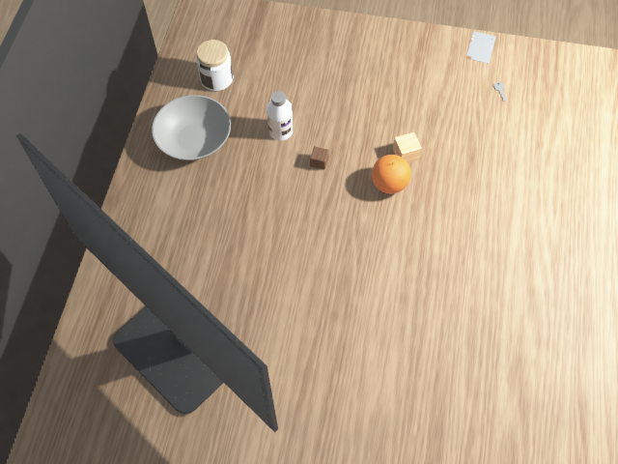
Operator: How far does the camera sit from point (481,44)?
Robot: ~6.0 feet
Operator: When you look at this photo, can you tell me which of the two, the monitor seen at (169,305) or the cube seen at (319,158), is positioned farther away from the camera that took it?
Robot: the cube
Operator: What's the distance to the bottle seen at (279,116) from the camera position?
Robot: ~5.3 feet
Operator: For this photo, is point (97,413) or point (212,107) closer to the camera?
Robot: point (97,413)
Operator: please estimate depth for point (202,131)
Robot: ~5.6 feet
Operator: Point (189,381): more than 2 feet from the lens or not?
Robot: yep
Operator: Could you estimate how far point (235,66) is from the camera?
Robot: ~5.9 feet
